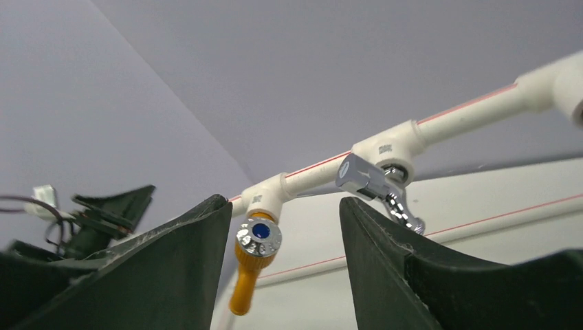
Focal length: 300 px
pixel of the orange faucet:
(253, 258)
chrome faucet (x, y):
(375, 181)
